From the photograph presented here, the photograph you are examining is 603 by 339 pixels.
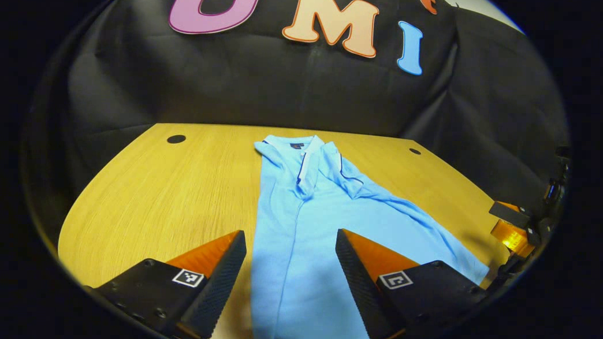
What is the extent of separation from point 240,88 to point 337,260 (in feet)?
1.757

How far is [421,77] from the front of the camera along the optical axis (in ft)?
1.880

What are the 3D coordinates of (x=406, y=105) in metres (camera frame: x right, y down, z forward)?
(0.448, -0.295, 0.644)

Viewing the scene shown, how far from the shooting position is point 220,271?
0.082 meters

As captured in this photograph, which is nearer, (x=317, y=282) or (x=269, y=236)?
(x=317, y=282)

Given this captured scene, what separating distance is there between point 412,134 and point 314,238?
30.39 inches

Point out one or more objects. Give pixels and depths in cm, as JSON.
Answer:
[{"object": "light blue shirt", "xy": [301, 224], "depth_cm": 24.8}, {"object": "wooden table", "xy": [168, 195], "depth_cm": 23.6}]

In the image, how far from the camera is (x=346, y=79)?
53.3 centimetres

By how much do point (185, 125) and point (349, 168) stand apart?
1.646ft

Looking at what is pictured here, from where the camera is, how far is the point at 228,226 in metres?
0.221

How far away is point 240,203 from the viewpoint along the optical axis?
262 mm

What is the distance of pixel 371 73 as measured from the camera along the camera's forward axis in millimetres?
532

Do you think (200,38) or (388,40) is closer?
(200,38)

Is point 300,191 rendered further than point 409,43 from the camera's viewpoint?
No

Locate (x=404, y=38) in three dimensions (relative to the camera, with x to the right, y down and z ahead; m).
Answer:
(0.411, -0.562, 0.454)

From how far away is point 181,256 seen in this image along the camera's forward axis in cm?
8.5

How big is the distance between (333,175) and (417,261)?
238 millimetres

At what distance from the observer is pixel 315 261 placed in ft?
0.646
